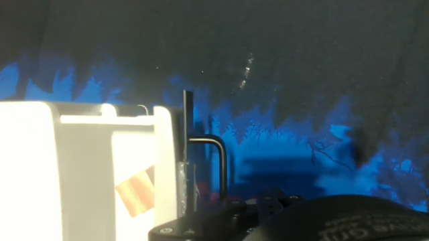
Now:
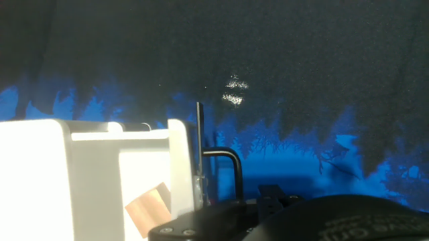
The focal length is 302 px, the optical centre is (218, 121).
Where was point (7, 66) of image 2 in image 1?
[7, 44]
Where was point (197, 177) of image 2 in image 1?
[181, 163]
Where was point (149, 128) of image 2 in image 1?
[146, 111]
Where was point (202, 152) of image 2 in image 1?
[188, 139]
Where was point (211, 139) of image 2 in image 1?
[206, 123]
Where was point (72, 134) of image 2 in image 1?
[61, 117]
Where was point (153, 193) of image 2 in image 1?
[143, 175]
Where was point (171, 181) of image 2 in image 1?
[156, 166]
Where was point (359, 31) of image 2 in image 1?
[361, 20]
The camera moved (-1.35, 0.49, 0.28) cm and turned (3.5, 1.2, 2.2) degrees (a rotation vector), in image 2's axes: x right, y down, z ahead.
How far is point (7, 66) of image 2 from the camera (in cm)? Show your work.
Same point in image 1: (7, 44)
Lens distortion: small
Corrected for the turn = (7, 44) rotated by (-3.5, -1.2, -2.2) degrees = (-2, 71)
Parallax in x = -2 - 7 = -9 px, too small to triangulate
Depth by eye: about 38.9 cm
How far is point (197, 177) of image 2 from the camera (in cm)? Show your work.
Same point in image 1: (181, 163)
Lens distortion: small
Corrected for the turn = (181, 163) rotated by (-3.5, -1.2, -2.2) degrees = (176, 184)
Parallax in x = 176 - 197 = -21 px
Pixels from centre = 176 - 218 = -42 px
Depth = (focal length * move right - pixels from centre * move ahead) / parallax = (302 * (-1.35) - (-42) * 0.28) / (-21) = (-407.7 - (-11.76)) / (-21) = -395.94 / (-21) = 18.9 cm
